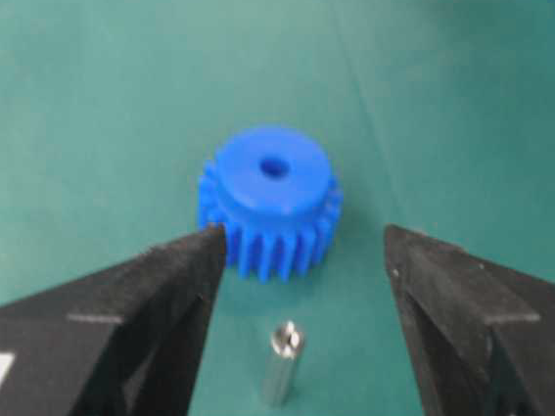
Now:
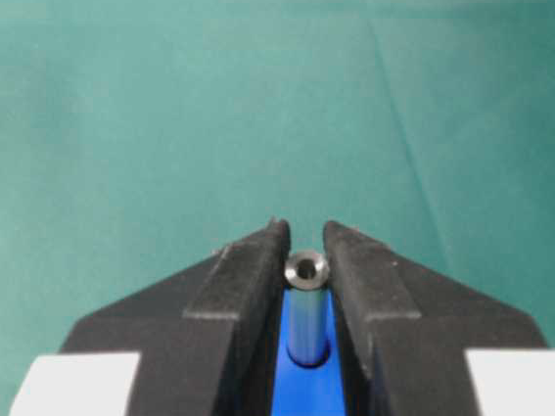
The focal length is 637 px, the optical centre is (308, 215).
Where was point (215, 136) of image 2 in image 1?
[207, 61]
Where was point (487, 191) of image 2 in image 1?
[418, 112]
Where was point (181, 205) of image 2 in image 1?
[179, 103]
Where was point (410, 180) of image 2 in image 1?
[358, 101]
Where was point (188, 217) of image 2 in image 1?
[184, 112]
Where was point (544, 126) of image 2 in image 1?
[465, 74]
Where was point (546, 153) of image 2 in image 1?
[466, 91]
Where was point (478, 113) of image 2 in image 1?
[414, 61]
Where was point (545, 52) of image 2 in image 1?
[469, 25]
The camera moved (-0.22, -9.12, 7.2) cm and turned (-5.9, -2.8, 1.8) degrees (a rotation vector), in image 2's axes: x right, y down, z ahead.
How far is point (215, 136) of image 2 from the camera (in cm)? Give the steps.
Match in image 1: (207, 61)
Lens distortion: small
Without the rotation = (207, 61) rotated by (5.9, 2.8, -1.8) degrees = (230, -6)
Shift in y = -6 − 136 = -142 px
Pixels from centre = -6 − 215 = -221 px
Depth = (focal length × move down − pixels from centre × move ahead) / shift = (637 × (-9.12) − (-221) × 7.2) / (-142) = (-5809.44 − (-1591.2)) / (-142) = -4218.24 / (-142) = 29.7 cm
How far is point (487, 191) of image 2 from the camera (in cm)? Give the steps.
Match in image 1: (418, 112)
Lens distortion: small
Without the rotation = (418, 112) rotated by (5.9, 2.8, -1.8) degrees = (449, 38)
Shift in y = 38 − 191 = -153 px
Pixels from centre = 38 − 215 = -177 px
Depth = (focal length × move down − pixels from centre × move ahead) / shift = (637 × (-9.12) − (-177) × 7.2) / (-153) = (-5809.44 − (-1274.4)) / (-153) = -4535.04 / (-153) = 29.6 cm
